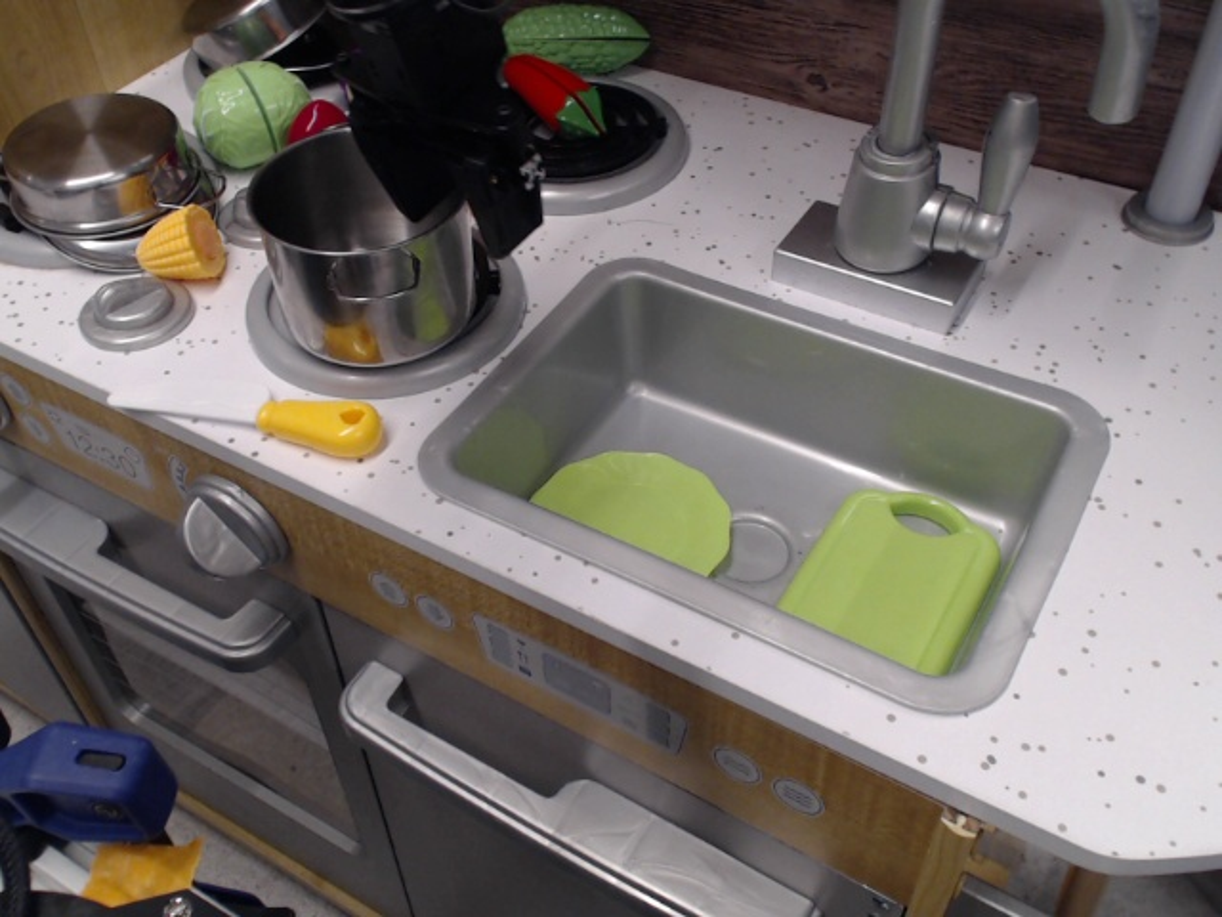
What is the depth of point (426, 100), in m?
0.422
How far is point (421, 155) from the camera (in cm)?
48.4
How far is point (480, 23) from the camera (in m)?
0.426
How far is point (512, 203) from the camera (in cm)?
45.5
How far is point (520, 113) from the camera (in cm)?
41.4
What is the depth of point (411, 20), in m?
0.401
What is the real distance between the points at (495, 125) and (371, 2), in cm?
5.7
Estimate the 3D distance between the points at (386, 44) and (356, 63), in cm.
5.4
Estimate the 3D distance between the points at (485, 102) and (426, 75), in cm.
2.3
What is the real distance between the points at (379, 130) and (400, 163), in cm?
1.9
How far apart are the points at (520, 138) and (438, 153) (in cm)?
5.0
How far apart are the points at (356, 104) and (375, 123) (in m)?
0.013
